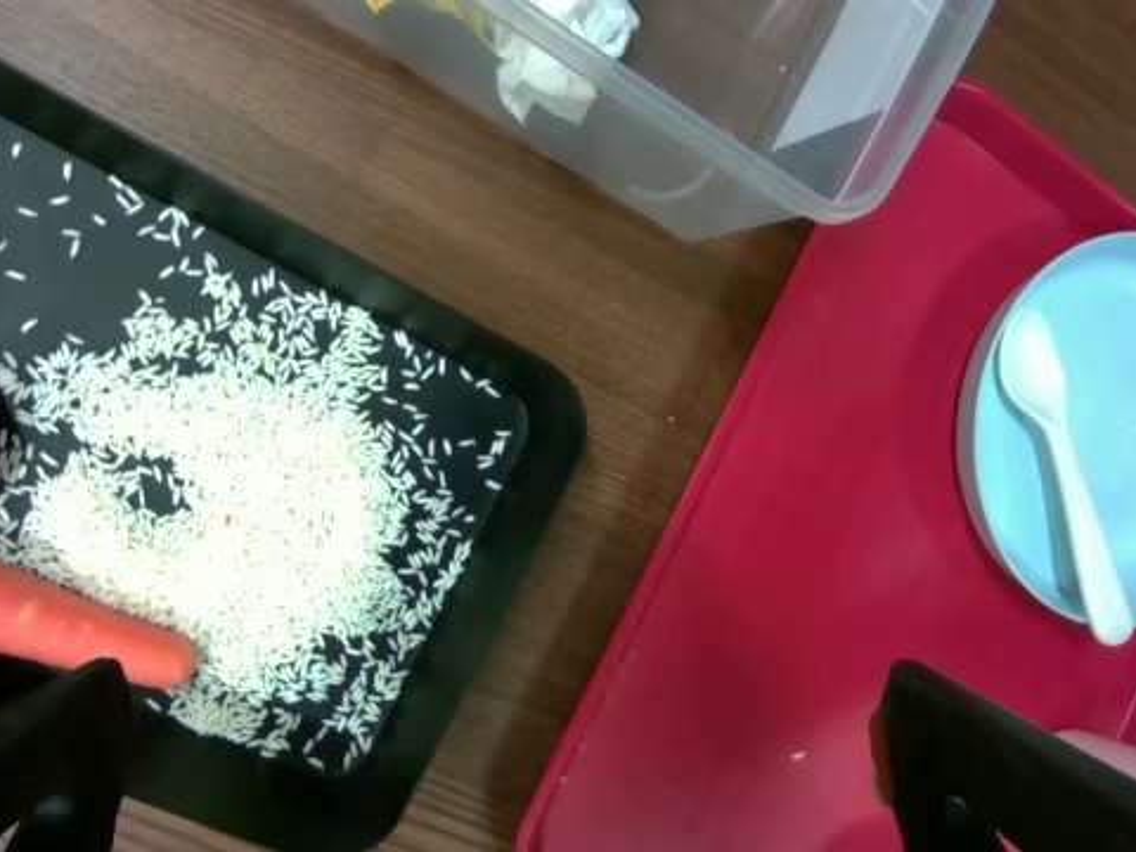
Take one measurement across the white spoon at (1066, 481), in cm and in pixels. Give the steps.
True span ≈ 15.6 cm
Edge pixels: (1012, 316), (1120, 642)
Apparent span = √((1120 − 1012)² + (642 − 316)²) = 343 px
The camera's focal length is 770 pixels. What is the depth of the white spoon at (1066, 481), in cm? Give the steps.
Depth = focal length × true span ÷ apparent span = 770 × 15.6 ÷ 343 = 35.0 cm
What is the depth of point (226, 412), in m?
0.278
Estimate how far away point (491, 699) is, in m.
0.310
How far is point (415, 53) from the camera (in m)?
0.276
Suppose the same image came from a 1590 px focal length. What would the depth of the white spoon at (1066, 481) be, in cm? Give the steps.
Depth = focal length × true span ÷ apparent span = 1590 × 15.6 ÷ 343 = 72.3 cm
